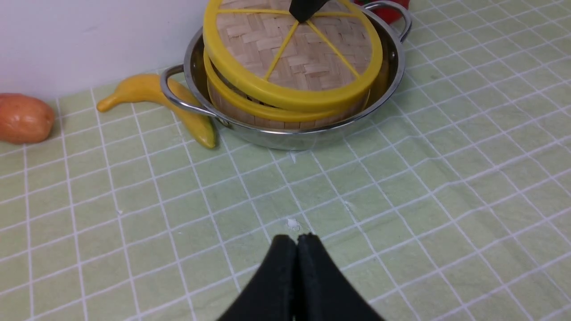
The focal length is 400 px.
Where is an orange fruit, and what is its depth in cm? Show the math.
Position in the image: (24, 118)
Edge pixels: (27, 96), (27, 143)
Size in the image = 143 - 96 = 47 px
True size ≈ 5.9 cm
Depth = focal length * true size / size in the image = 400 * 5.9 / 47 = 50.2 cm
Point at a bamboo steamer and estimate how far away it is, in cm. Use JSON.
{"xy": [250, 113], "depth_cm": 45.3}
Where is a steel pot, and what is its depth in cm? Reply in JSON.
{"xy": [392, 75], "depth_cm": 49.0}
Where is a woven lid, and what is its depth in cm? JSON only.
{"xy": [308, 66], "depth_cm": 45.6}
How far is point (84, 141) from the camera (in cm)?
52.4
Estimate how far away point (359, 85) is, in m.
0.453
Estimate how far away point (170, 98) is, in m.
0.457
